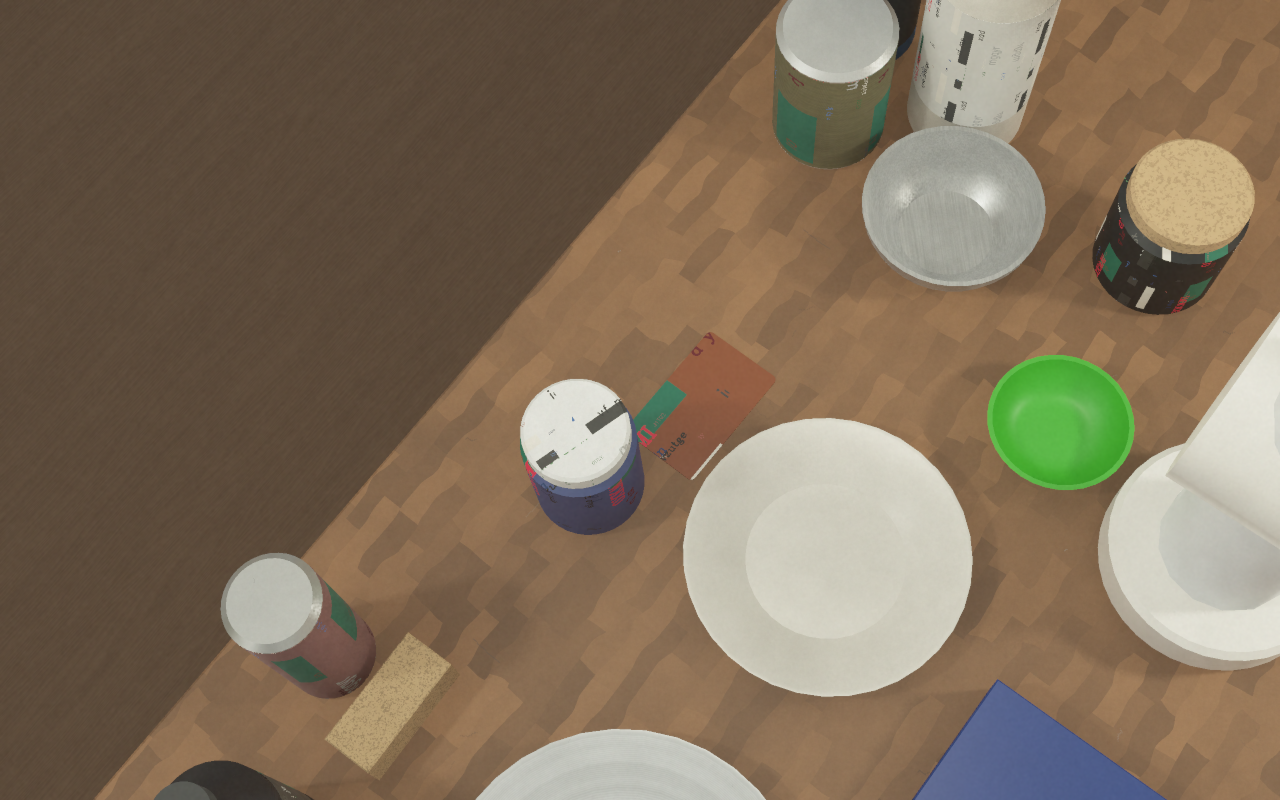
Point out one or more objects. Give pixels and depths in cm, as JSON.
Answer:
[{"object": "plate", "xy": [827, 557], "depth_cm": 90.4}, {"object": "card", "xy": [701, 405], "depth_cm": 94.7}]

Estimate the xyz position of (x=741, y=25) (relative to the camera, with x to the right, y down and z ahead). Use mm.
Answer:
(136, -503, 2046)

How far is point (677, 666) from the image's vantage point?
889 millimetres

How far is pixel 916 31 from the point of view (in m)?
1.039

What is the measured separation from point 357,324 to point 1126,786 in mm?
1294

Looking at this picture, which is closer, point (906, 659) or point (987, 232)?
point (906, 659)

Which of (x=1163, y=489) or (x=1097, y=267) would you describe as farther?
(x=1097, y=267)

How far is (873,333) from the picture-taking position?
37.76 inches

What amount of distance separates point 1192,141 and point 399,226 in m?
1.251

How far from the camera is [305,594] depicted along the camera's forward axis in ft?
2.557

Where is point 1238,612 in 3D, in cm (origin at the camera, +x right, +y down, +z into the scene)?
(33.3, 11.8, 84.7)

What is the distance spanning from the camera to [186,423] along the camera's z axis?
1881mm

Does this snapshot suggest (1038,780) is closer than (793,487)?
Yes

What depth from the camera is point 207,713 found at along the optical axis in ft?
2.939

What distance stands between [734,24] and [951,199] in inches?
44.43

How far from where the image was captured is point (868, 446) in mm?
915

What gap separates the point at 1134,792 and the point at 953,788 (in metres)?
0.096

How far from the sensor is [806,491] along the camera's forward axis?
920 millimetres
